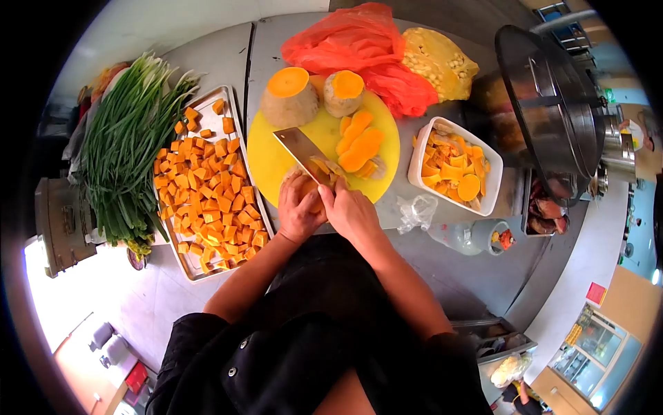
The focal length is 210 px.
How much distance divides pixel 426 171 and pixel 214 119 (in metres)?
0.670

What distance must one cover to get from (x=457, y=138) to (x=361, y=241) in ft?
1.519

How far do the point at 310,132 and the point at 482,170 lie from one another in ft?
1.823

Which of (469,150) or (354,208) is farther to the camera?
(469,150)

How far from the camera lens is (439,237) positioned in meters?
1.241

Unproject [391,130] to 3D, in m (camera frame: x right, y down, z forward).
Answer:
(0.122, -0.253, 0.550)

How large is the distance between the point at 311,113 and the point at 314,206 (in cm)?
25.4

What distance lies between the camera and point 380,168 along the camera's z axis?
1.853ft

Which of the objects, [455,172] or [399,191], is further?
[399,191]

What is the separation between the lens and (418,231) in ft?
5.074

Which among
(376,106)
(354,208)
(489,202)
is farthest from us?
(489,202)

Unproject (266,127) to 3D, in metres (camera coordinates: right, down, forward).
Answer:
(-0.216, -0.247, 0.497)

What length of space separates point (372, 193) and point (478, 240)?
0.787 m

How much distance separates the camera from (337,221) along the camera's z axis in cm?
37.4

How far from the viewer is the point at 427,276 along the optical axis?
5.728ft

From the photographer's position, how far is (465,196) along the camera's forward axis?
57.6cm

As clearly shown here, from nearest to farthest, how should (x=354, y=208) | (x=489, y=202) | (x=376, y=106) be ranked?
(x=354, y=208) < (x=376, y=106) < (x=489, y=202)

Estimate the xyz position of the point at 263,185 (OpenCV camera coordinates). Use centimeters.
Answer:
(-22.2, -9.3, 52.8)

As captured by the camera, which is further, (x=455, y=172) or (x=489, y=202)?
(x=489, y=202)

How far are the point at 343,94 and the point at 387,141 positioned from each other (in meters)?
0.194

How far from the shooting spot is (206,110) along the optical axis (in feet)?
1.694

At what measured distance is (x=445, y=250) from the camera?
5.279 ft

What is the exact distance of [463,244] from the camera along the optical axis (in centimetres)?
107.7
